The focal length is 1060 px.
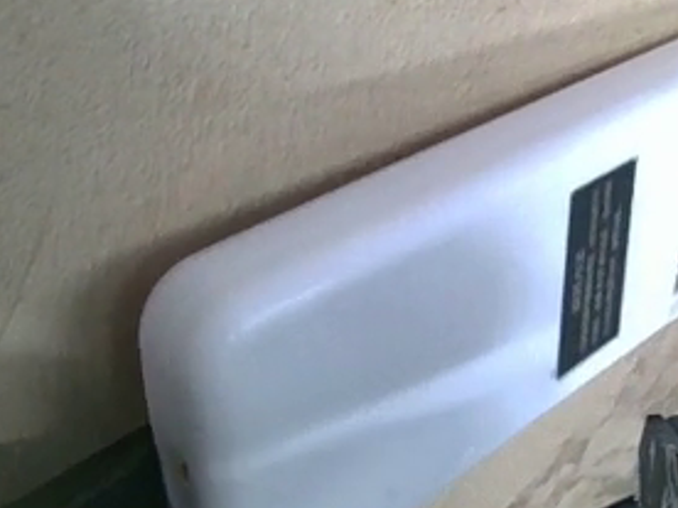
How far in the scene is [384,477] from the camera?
155mm

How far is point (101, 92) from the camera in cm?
12.6

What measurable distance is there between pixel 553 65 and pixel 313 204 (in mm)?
56

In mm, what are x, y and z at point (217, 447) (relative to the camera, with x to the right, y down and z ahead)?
(-14, 24, 131)

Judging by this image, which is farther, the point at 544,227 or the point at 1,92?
the point at 544,227

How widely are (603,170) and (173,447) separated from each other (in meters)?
0.08

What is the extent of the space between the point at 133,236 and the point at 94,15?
0.03 meters

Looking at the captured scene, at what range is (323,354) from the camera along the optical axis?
13.5cm

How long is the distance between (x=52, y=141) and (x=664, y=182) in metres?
0.10

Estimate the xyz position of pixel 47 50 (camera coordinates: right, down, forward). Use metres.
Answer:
(-0.031, -0.022, 0.119)

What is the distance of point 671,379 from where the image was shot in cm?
25.6

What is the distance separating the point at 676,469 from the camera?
131mm

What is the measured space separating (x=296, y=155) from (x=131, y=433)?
0.04 meters

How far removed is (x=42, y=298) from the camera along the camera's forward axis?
0.441 feet

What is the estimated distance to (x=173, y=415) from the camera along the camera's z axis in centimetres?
13.1

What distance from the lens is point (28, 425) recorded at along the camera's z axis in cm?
14.3

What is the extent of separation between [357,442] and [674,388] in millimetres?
140

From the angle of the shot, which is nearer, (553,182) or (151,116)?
(151,116)

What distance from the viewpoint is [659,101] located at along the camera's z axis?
0.17 metres

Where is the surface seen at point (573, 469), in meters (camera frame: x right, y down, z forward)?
(0.057, 0.052, 0.248)
